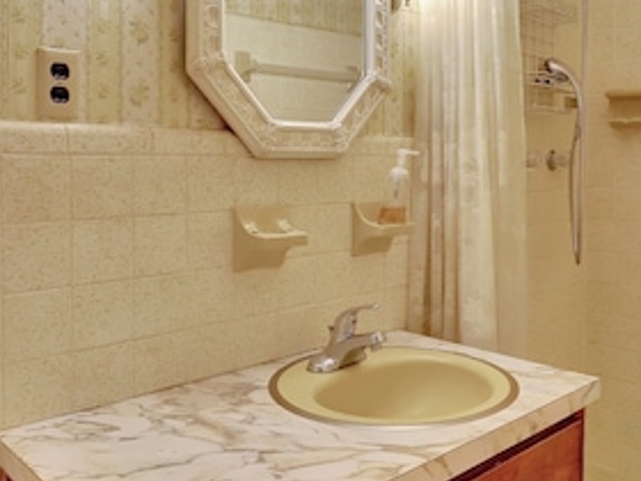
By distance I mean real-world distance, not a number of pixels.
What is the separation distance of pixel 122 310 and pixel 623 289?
187cm

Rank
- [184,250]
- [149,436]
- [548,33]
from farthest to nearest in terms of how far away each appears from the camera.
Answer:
[548,33], [184,250], [149,436]

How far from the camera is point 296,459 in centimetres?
102

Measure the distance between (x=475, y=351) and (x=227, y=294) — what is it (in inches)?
23.6

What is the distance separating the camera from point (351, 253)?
1.66 m

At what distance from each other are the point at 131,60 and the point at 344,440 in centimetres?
79

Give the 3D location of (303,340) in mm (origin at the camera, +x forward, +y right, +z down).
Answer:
(1575, -37, 225)

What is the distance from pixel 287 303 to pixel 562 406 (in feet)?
2.04

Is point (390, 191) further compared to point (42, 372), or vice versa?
point (390, 191)

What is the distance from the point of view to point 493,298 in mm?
1774

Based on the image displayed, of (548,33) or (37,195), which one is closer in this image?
(37,195)

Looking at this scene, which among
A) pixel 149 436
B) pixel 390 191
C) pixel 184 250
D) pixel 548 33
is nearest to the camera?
pixel 149 436

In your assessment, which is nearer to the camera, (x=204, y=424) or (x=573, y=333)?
(x=204, y=424)

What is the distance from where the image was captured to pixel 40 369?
119 centimetres

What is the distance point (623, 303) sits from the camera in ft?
7.89

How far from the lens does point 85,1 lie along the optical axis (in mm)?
1178

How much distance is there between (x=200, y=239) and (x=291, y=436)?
1.50 ft

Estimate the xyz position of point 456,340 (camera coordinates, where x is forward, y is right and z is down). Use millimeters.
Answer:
(1825, 377, 265)

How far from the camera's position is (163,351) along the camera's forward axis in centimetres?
134

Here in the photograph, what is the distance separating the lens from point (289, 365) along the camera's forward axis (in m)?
1.46

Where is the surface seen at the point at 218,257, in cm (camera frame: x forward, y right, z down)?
(140, -21, 3)

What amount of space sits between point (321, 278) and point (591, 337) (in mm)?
1395

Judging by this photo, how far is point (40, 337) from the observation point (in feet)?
3.89
